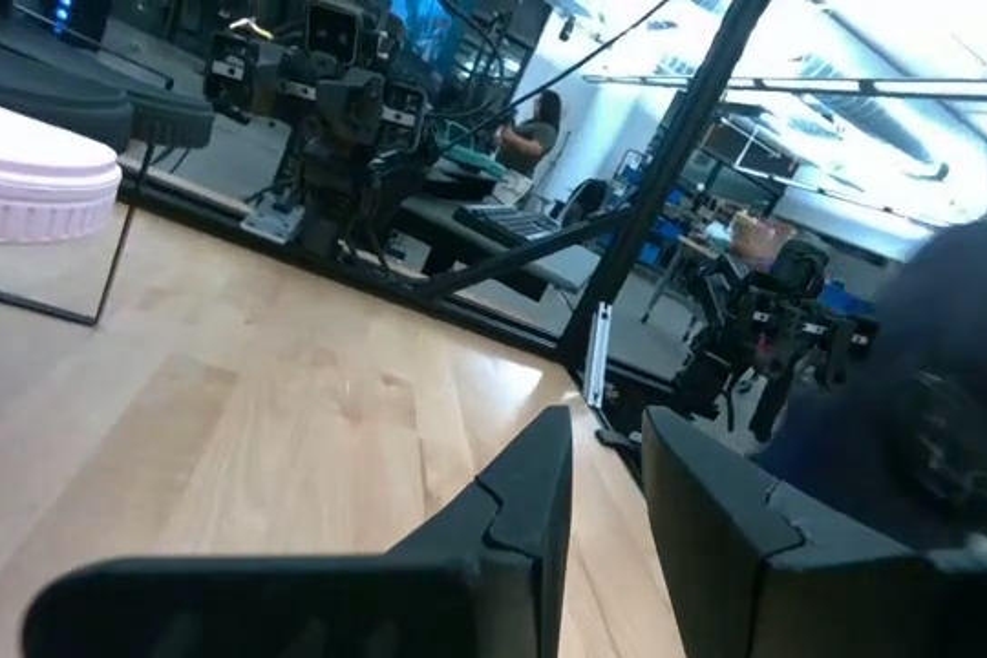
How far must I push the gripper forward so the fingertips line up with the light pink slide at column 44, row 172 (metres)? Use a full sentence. Moving straight along its axis, the tool tip reaches the level of the light pink slide at column 44, row 172 after 0.075 m.
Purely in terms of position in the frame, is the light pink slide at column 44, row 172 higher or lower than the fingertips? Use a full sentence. In the frame, the light pink slide at column 44, row 172 appears higher than the fingertips.
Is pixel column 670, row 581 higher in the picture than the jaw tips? No.
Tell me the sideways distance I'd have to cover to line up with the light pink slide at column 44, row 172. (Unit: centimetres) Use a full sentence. For the fingers to line up with the light pink slide at column 44, row 172, the hand should shift 15.6 cm left.
